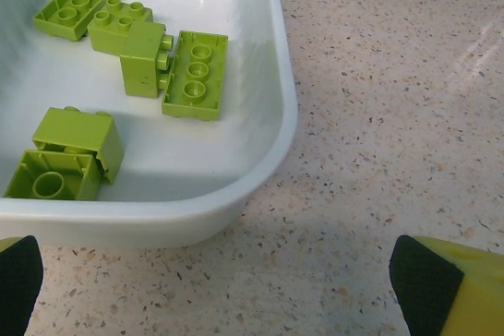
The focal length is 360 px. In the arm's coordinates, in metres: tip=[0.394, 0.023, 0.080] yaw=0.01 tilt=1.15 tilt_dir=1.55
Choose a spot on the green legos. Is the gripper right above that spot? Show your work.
Green legos: at (195, 74)
Going straight down, the gripper lands at: (204, 315)
Error right in the picture: about -0.008 m
Error up in the picture: about 0.125 m
Picture right, in the arm's axes = (cos(yaw), sin(yaw)) = (cos(0.01), sin(0.01)) = (1.000, 0.010)
Picture up, in the arm's axes = (-sin(yaw), cos(yaw)) = (-0.010, 1.000)
Move = error right * picture right + error up * picture up = -0.008 * (1.000, 0.010) + 0.125 * (-0.010, 1.000) = (-0.009, 0.125) m
New position = tip + move = (0.394, 0.023) + (-0.009, 0.125) = (0.385, 0.148) m
Length of the move = sqrt((-0.009)^2 + 0.125^2) = 0.125 m
Lined up (within 0.02 m)? 0.125 >= 0.02, so no
